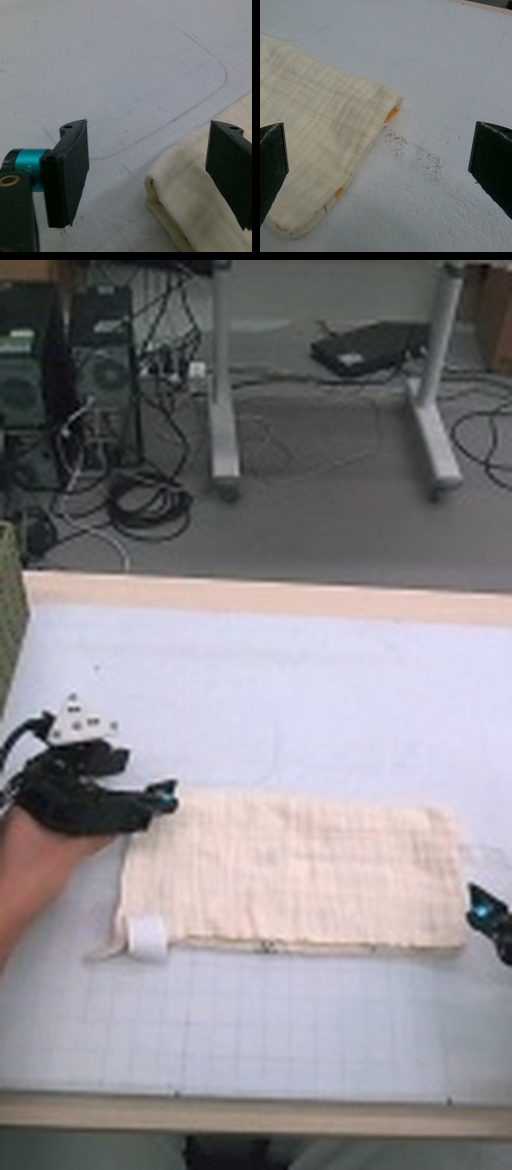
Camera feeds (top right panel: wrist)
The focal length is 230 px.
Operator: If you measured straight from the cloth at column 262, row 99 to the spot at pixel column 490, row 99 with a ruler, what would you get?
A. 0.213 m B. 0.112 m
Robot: A
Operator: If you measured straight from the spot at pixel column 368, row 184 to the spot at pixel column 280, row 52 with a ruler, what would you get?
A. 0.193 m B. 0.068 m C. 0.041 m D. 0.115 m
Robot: A
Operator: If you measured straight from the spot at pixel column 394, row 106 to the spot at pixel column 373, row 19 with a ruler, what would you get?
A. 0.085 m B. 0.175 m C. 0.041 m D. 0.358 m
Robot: B
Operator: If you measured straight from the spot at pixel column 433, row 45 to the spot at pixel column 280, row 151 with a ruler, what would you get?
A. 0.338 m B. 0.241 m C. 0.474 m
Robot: B
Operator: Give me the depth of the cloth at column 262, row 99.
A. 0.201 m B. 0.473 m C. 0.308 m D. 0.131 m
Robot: A
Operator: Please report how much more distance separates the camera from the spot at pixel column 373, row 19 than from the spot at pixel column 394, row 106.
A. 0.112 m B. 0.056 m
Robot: A
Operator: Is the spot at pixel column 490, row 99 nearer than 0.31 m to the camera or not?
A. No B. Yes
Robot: B
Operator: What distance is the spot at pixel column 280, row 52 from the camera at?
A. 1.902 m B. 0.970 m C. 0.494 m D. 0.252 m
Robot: D
